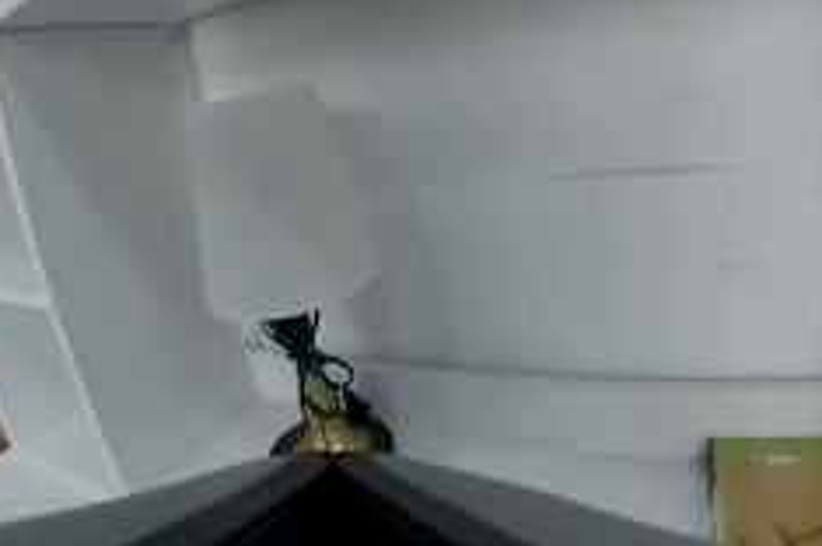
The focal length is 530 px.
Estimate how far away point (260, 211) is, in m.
0.391
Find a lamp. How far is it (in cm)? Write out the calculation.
Location: (285, 236)
Opposite edges: (203, 281), (377, 263)
Size in pixels = √((377 − 203)² + (281 − 263)²) = 175 px
Real size ≈ 14.1 cm
Depth = focal length × real size / size in pixels = 530 × 14.1 / 175 = 42.7 cm
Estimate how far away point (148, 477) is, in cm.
50.5
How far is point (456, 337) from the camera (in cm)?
53.0
